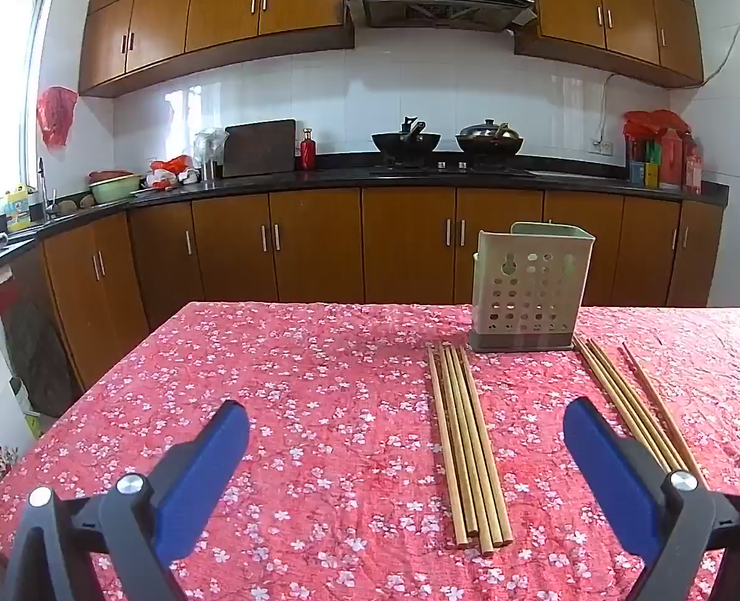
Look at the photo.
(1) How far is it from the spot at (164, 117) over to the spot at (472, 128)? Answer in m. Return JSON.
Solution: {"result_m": 1.79}
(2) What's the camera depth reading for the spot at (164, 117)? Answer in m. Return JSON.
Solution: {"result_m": 1.87}
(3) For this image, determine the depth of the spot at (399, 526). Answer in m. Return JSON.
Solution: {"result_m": 0.21}
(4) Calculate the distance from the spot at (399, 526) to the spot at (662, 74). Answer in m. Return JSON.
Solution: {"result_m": 2.42}
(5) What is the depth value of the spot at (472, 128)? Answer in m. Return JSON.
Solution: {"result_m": 1.56}
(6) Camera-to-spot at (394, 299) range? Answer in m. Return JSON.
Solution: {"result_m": 1.60}
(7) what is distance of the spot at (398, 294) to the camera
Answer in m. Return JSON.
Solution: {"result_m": 1.59}
